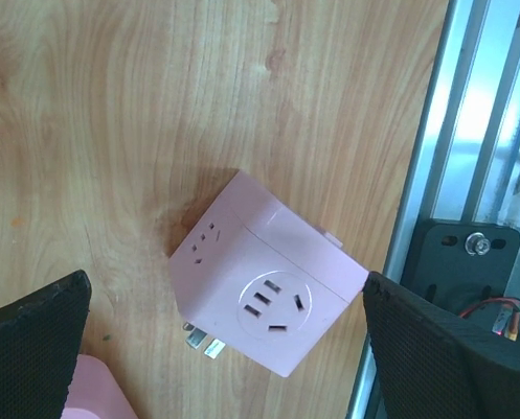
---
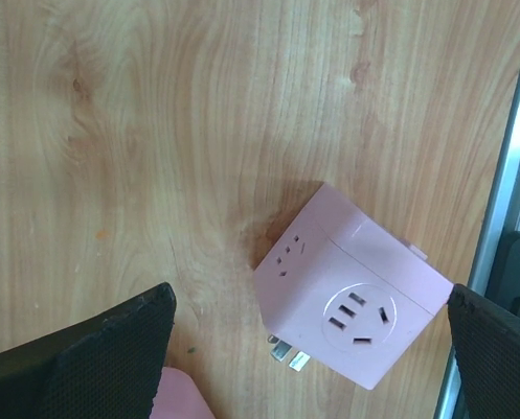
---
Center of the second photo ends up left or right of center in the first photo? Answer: left
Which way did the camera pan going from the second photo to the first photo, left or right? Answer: right
